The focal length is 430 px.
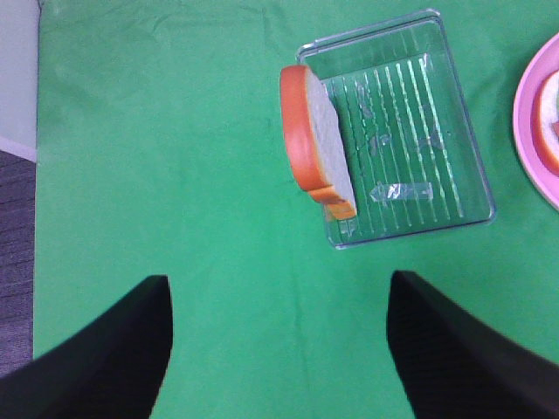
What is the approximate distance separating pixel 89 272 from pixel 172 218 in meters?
0.108

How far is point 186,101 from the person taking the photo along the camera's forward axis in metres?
0.487

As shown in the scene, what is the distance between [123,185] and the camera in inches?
18.92

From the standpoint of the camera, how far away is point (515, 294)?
36.0 cm

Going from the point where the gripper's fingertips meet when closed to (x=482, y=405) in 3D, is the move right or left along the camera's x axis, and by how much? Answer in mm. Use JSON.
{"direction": "right", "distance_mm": 34}

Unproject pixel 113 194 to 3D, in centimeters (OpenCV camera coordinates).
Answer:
(-18.3, 0.4, 48.1)

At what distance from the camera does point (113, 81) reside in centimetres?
51.9

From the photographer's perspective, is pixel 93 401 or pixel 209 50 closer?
pixel 93 401

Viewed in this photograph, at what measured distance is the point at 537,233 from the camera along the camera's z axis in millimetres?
367

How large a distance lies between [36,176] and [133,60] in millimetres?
179

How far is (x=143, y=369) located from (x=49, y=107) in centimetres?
52.1

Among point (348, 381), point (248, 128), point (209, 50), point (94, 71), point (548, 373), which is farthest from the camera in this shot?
point (94, 71)

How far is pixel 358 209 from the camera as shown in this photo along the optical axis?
408mm

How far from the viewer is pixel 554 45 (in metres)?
0.374

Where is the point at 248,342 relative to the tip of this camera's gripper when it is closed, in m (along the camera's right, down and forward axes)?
(-0.027, 0.111, 0.285)

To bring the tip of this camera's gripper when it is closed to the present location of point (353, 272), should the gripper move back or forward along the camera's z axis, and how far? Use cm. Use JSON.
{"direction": "forward", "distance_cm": 27.6}

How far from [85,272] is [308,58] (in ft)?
1.063

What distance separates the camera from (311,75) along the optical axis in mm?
323

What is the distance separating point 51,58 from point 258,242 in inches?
14.48

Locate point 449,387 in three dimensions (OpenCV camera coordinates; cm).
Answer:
(3.4, 3.9, 8.5)

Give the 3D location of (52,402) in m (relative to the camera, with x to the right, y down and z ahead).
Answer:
(-0.032, 0.031, 0.063)

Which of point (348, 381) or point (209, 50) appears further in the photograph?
point (209, 50)

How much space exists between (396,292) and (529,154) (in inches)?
12.46

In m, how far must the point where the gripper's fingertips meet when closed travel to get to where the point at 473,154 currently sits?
0.283

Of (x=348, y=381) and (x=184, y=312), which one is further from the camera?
(x=184, y=312)

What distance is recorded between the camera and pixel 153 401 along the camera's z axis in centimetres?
10.6

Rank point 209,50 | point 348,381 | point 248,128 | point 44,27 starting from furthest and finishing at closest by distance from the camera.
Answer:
point 44,27
point 209,50
point 248,128
point 348,381
